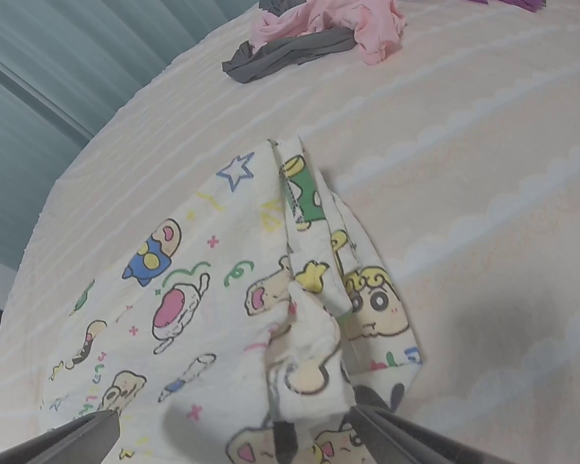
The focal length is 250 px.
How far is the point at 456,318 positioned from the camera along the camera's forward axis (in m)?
0.114

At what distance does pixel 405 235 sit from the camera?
0.150m

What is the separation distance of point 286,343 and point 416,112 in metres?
0.207

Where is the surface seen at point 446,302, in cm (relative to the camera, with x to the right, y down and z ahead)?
(8.1, 3.1, 12.1)

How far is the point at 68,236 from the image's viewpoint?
0.427 meters

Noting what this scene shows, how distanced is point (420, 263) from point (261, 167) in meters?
0.109

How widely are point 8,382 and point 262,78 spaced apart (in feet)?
2.486

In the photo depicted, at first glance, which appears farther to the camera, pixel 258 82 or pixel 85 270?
pixel 258 82

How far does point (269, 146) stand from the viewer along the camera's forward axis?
17.0 cm

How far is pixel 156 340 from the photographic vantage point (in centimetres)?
14.1

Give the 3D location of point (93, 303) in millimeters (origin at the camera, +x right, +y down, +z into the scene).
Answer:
(-181, 60, 184)

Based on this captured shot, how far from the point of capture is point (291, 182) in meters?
0.166

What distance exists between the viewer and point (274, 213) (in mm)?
162

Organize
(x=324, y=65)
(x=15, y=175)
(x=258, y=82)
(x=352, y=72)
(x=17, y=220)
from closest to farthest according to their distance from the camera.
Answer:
(x=352, y=72), (x=324, y=65), (x=258, y=82), (x=15, y=175), (x=17, y=220)

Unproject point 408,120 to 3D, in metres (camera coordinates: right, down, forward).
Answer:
(0.097, -0.090, 0.201)

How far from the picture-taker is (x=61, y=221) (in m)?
0.530

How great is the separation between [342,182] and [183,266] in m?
0.130

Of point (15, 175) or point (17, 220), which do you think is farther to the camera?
point (17, 220)

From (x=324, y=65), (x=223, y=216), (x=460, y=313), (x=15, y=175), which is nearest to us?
(x=460, y=313)

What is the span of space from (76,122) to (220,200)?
64.44 inches

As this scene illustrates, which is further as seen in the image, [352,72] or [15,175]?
[15,175]

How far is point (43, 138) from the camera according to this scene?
106.7 cm

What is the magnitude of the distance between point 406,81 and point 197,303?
0.268 meters
